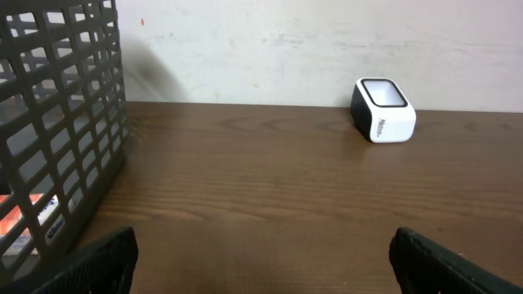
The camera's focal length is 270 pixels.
### I need to point straight at the basket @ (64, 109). How much left/right, how much up/down? Answer in mm.
left by 167 mm / up by 4 mm

